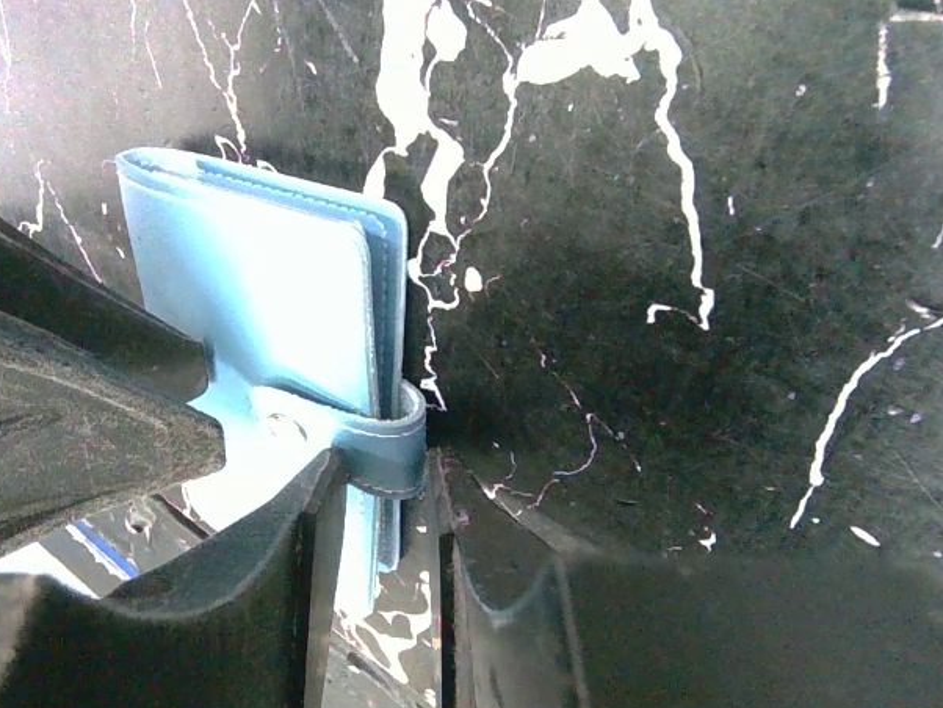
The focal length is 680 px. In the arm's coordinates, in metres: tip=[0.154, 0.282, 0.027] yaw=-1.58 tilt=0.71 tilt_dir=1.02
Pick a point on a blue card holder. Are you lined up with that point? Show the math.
Blue card holder: pixel (271, 252)
Spot straight below the gripper: (382, 461)
Offset right in the image ≈ -0.023 m
Offset up in the image ≈ 0.045 m
Image right, in the arm's axes = (cos(yaw), sin(yaw)) = (cos(-1.58), sin(-1.58)) = (-0.009, -1.000)
Image up, in the arm's axes = (-sin(yaw), cos(yaw)) = (1.000, -0.009)
Move = offset right · image right + offset up · image up = -0.023 · (-0.009, -1.000) + 0.045 · (1.000, -0.009) = (0.045, 0.023) m
Target = tip + move = (0.154, 0.282) + (0.045, 0.023) = (0.199, 0.305) m
Distance to move = √(0.045² + 0.023²) = 0.051 m
Lined up (within 0.02 m)? 0.051 ≥ 0.02, so no
